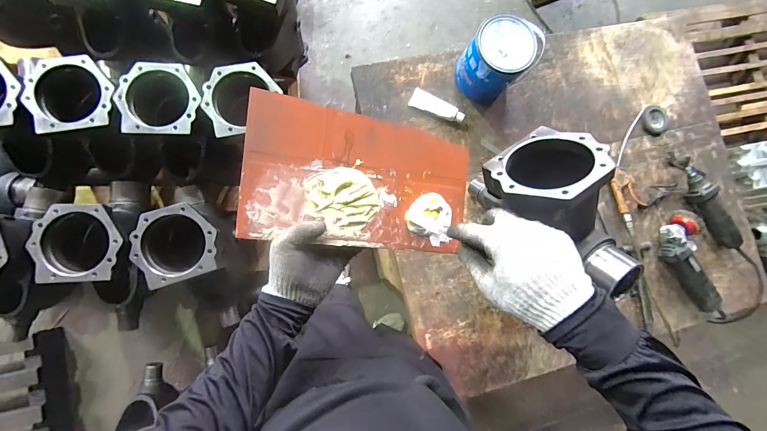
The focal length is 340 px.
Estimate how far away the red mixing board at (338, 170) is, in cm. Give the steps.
Opposite edges: (241, 164), (466, 187)
Actual size: about 29.6 cm
Apparent size = sqrt((466 - 241)^2 + (187 - 164)^2) = 226 px
Depth = focal length * actual size / apparent size = 340 * 29.6 / 226 = 44.5 cm
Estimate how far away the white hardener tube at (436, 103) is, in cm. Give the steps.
Opposite edges: (411, 95), (463, 120)
Actual size: about 15.7 cm
Apparent size = sqrt((463 - 411)^2 + (120 - 95)^2) = 58 px
Depth = focal length * actual size / apparent size = 340 * 15.7 / 58 = 92.0 cm
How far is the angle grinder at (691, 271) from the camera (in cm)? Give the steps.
Opposite edges: (677, 211), (712, 319)
Actual size: about 32.2 cm
Apparent size = sqrt((712 - 677)^2 + (319 - 211)^2) = 114 px
Depth = focal length * actual size / apparent size = 340 * 32.2 / 114 = 96.0 cm
